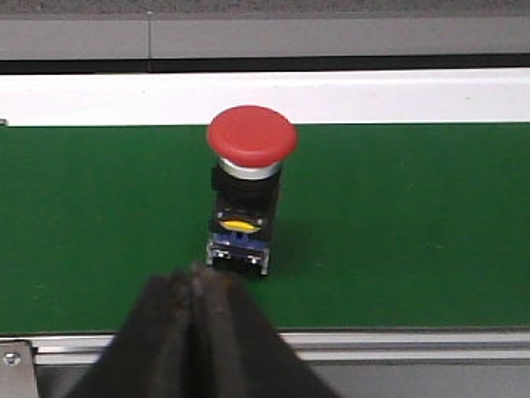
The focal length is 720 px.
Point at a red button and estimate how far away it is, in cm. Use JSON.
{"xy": [251, 137], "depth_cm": 31.5}
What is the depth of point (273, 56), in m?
0.606
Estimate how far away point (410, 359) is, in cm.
33.1
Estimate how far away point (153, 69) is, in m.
0.605
